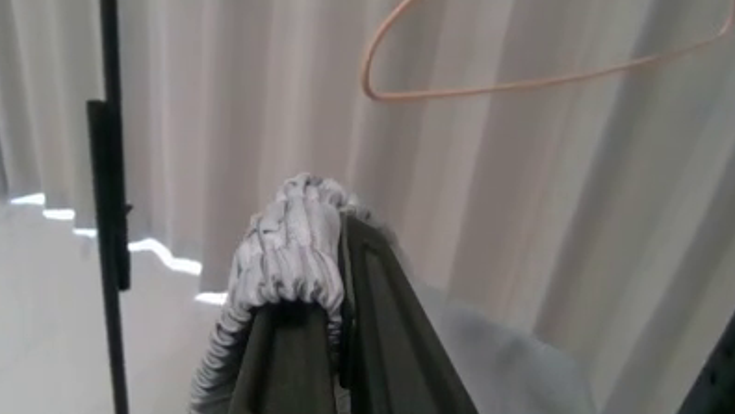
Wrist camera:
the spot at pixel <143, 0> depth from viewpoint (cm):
151
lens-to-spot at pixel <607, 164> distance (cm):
113
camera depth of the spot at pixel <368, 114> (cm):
130
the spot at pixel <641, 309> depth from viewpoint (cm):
117
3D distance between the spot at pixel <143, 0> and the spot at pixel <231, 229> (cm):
62
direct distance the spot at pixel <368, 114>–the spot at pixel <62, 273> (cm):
102
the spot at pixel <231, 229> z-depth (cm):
160
